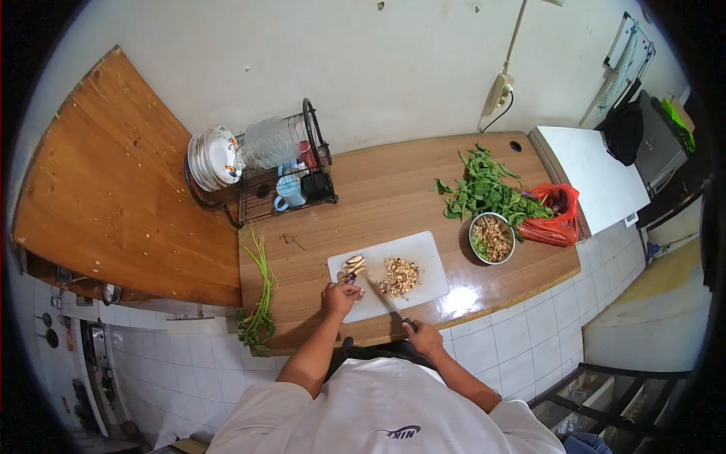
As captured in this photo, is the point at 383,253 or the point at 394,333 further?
the point at 383,253

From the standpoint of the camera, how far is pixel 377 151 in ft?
2.966

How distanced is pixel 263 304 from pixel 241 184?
533 millimetres

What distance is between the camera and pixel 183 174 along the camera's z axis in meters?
0.525

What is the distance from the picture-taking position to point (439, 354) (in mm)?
490

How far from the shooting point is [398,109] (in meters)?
0.763

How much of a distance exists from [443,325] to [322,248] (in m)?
0.486

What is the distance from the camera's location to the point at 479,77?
25.65 inches

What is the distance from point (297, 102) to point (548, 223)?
38.90 inches

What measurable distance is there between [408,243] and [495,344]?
108.6 cm

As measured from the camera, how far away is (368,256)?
0.772 metres

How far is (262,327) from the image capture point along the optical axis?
0.717m

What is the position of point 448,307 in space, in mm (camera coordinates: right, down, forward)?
(282, 245, 700)

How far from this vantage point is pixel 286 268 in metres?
0.788

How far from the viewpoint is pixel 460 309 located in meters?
0.694

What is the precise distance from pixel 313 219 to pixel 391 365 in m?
0.573

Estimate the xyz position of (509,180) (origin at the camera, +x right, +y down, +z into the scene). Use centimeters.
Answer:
(60.7, -21.5, 80.3)

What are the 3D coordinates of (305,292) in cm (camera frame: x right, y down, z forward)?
(-19.7, 20.4, 76.1)

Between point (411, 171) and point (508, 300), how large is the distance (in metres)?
0.602

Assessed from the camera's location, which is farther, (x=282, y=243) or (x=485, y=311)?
(x=282, y=243)
